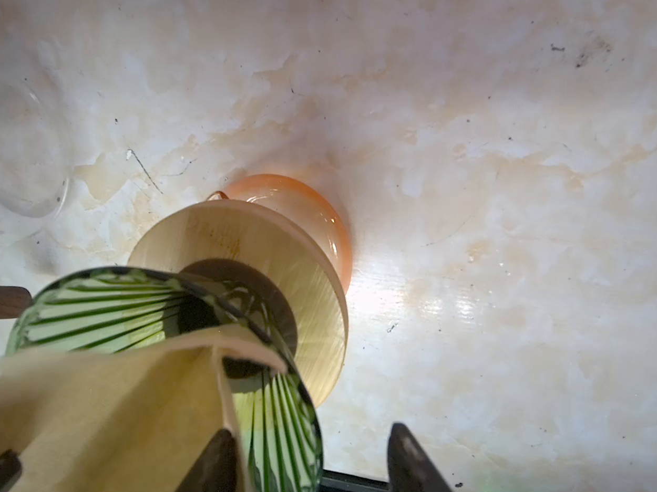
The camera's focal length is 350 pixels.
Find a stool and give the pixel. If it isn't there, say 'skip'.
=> skip
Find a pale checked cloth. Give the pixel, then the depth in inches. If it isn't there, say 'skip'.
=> skip
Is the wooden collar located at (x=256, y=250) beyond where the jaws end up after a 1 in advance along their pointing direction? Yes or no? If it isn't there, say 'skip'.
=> Yes
